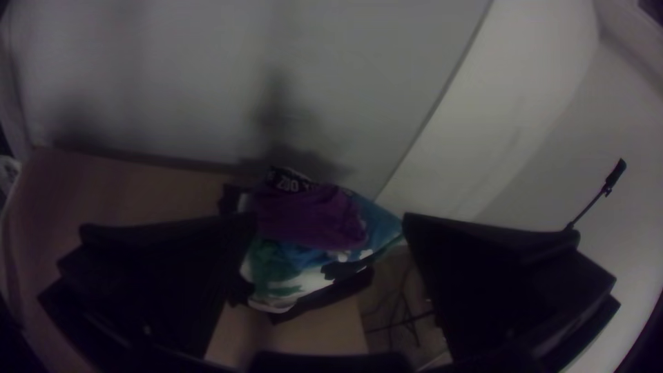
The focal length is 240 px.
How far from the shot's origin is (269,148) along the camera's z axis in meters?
0.760

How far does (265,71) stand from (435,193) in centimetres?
100.2

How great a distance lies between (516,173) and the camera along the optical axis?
3.967 feet

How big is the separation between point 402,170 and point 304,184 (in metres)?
0.609

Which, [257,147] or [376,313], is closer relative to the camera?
[257,147]

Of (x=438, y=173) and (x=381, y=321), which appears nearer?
(x=438, y=173)

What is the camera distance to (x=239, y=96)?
1.992 ft

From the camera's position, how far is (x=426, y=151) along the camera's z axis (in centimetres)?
89.5

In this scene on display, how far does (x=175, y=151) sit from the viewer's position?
689 millimetres

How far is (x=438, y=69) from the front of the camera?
641 millimetres

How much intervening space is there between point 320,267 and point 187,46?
0.591 m

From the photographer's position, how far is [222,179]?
613 mm

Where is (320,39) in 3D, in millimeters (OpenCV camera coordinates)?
(-30, -296, 537)

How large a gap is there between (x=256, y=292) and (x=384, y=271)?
1382 mm

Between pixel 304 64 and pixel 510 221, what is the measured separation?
1587 millimetres

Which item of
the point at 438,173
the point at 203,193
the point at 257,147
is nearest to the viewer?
the point at 203,193

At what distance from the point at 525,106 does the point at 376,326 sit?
147.6 centimetres

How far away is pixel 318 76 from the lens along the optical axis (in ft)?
2.003

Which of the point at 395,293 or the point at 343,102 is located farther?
the point at 395,293

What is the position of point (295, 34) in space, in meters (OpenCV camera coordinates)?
(-0.088, -0.302, 0.517)

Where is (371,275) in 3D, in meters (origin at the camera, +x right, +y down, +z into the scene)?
(0.078, 0.236, 0.432)

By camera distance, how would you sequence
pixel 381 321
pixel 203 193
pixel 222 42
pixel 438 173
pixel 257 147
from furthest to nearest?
1. pixel 381 321
2. pixel 438 173
3. pixel 257 147
4. pixel 203 193
5. pixel 222 42

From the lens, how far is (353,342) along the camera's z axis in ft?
1.313
